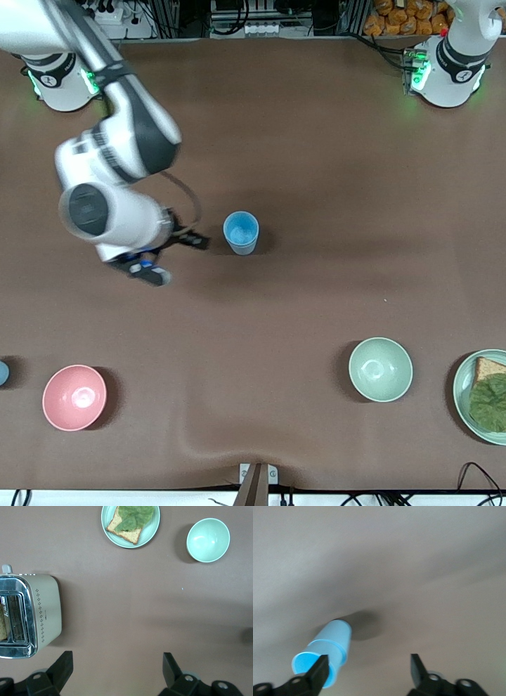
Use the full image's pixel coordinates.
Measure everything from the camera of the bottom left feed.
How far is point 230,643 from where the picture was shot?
0.60 metres

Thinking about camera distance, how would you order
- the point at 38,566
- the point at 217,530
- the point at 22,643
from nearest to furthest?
the point at 22,643 → the point at 217,530 → the point at 38,566

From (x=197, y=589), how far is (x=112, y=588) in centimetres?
32.1

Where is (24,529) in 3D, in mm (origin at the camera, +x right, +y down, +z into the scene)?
(-383, -270, 565)

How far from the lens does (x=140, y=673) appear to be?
2.108 ft

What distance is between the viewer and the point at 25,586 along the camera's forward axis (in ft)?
1.37

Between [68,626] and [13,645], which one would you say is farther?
[68,626]

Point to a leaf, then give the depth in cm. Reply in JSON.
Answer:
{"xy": [131, 524], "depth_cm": 50.2}

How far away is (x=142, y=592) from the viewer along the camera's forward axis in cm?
58.4

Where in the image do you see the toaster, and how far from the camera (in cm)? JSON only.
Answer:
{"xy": [28, 615], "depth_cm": 43.3}

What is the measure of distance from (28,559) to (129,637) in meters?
0.50

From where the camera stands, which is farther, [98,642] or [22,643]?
[98,642]

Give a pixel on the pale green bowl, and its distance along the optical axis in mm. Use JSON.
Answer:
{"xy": [208, 540], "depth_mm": 532}

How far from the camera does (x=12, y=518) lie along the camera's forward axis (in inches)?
22.05

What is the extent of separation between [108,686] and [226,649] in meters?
0.51

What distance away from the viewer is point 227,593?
22.38 inches

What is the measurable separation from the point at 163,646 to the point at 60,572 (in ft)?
1.64

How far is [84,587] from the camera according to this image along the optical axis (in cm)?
59.2

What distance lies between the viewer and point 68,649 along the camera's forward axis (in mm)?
641

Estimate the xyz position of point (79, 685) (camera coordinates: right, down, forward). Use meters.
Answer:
(-0.211, 0.363, 0.668)
